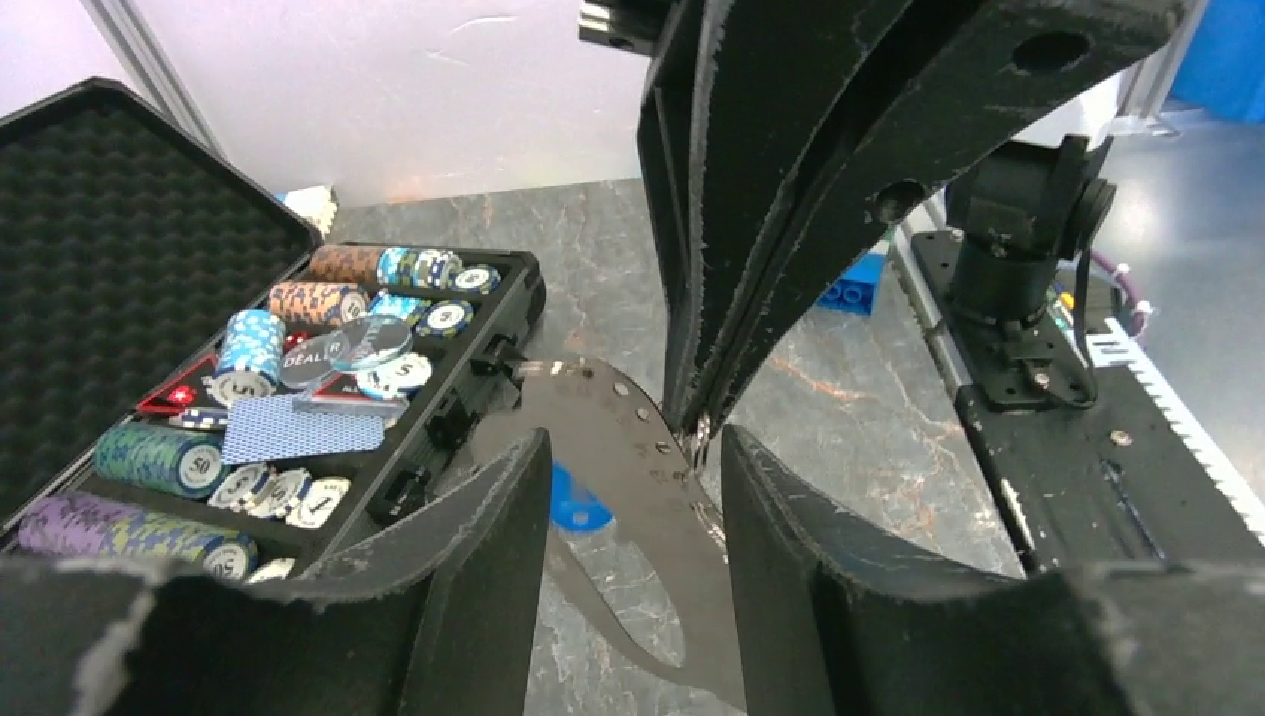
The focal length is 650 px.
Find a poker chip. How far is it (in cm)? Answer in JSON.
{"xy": [449, 313], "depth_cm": 46.9}
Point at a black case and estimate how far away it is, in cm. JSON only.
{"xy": [151, 245], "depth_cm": 50.3}
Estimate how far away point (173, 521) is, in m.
0.346
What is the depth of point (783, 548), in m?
0.085
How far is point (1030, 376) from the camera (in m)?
0.421
